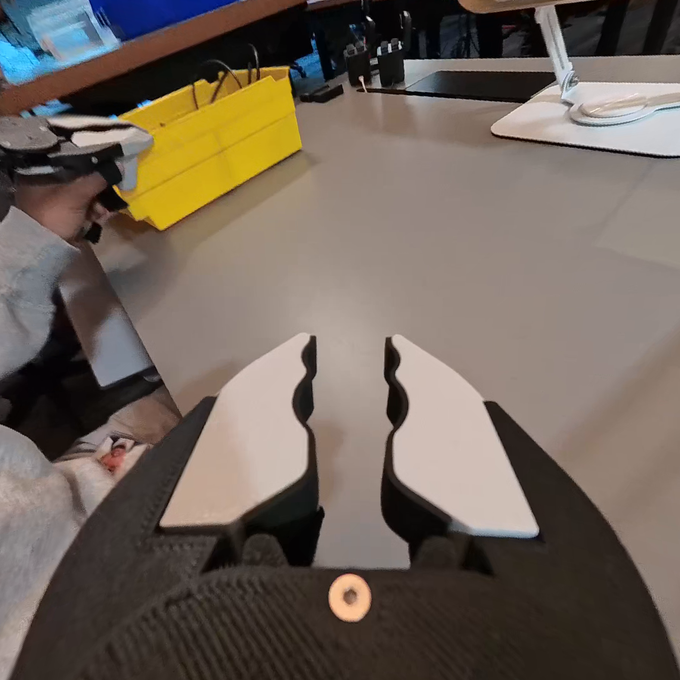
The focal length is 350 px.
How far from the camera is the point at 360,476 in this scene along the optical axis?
0.20m

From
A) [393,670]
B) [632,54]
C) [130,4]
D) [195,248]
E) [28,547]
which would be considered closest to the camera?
[393,670]

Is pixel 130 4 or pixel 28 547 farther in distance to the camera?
pixel 130 4

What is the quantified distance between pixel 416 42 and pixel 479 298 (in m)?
2.73

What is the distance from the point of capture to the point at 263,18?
2.510 feet

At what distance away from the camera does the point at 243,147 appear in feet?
1.66

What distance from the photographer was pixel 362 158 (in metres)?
0.50

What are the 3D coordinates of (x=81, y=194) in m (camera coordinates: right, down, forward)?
(-0.280, -0.155, 0.398)

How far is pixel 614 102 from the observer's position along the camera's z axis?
405mm

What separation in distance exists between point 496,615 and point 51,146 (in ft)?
1.54

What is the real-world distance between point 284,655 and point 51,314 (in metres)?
0.49

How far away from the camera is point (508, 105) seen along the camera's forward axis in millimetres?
505

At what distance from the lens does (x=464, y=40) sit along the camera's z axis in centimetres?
239.2

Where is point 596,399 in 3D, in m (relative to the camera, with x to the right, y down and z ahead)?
(0.148, 0.036, 0.193)

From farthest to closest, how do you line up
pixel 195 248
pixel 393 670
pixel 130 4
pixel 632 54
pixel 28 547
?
1. pixel 632 54
2. pixel 130 4
3. pixel 195 248
4. pixel 28 547
5. pixel 393 670

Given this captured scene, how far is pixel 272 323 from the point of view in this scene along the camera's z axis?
314 mm

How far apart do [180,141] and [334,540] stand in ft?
1.58

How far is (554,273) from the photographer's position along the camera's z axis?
0.27 meters

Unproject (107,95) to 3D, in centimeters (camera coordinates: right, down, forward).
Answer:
(-42.6, -44.5, 68.3)

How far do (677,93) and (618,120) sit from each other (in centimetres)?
7.6

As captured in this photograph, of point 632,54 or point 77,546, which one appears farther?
point 632,54

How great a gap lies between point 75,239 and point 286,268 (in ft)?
0.85
